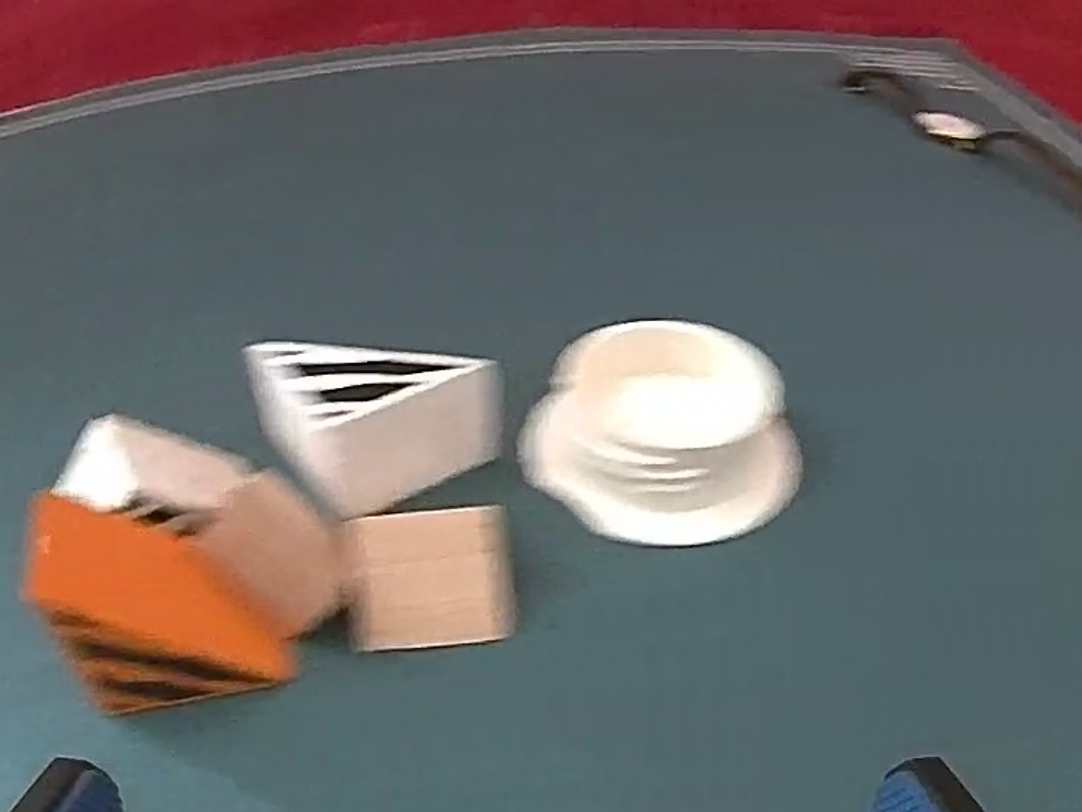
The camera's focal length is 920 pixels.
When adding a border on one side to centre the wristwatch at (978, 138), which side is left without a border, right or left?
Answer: Left
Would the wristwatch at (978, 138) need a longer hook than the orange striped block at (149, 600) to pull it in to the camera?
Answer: Yes
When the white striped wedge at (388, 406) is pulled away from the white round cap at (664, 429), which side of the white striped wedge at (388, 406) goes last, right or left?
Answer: Right
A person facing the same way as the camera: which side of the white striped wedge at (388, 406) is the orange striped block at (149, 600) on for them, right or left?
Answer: Left
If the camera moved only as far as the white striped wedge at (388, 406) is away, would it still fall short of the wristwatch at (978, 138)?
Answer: Yes
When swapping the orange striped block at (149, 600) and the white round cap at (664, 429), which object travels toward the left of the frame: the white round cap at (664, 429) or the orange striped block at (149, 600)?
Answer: The white round cap
